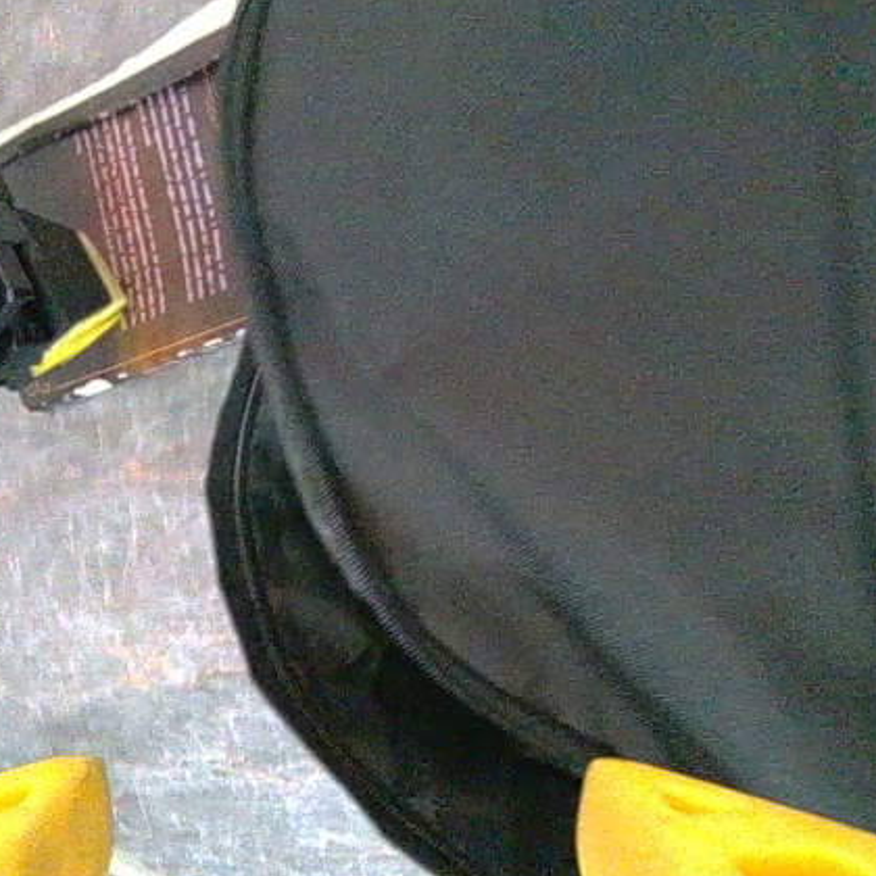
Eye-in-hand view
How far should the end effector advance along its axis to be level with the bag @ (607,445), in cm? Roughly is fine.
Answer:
approx. 11 centimetres
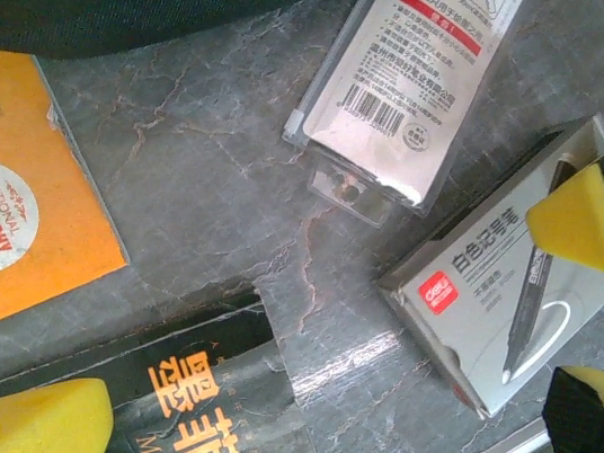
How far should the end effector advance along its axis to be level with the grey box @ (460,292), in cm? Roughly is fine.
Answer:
approx. 11 centimetres
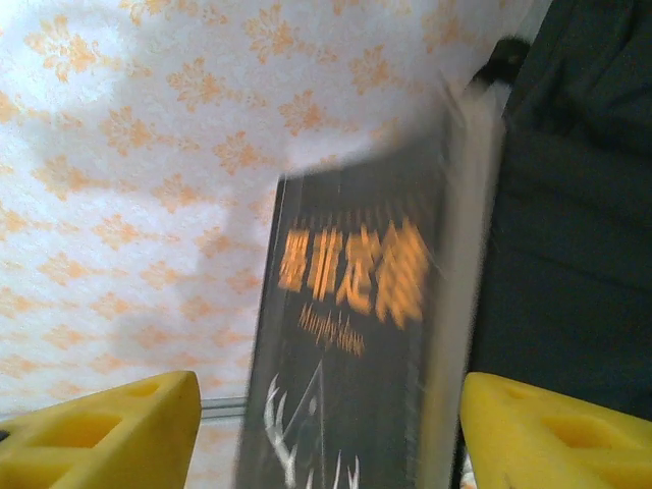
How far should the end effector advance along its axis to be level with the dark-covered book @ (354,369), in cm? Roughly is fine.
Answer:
approx. 4 centimetres
